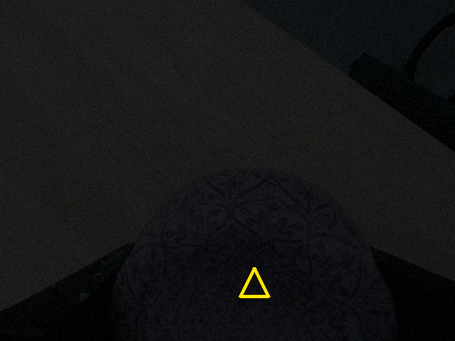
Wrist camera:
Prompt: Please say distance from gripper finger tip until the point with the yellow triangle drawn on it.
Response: Approximately 1.5 in.

